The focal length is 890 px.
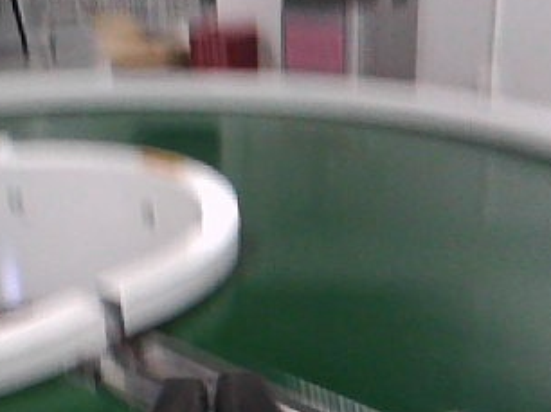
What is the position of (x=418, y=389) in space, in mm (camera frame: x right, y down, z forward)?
(105, 135, 665)

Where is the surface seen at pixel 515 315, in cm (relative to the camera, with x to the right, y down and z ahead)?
(20.3, 9.3, 77.5)

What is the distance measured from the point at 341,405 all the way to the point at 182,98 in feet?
3.576

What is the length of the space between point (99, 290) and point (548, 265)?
429mm

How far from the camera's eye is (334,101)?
5.055 feet

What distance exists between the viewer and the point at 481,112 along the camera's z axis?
4.539ft

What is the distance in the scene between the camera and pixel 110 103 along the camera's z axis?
5.501 feet

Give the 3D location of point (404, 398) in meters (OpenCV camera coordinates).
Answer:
(0.093, 0.140, 0.656)

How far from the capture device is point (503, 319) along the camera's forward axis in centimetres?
76.8

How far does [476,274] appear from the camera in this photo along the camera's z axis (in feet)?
2.830

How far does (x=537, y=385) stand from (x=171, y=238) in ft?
1.641

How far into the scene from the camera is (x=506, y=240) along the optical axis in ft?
3.088

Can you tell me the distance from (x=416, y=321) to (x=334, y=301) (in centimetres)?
7.9

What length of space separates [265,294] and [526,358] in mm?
240

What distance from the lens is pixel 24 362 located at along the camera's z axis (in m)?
0.661

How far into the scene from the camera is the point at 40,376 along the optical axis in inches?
26.55

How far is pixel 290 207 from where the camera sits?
1.062 m
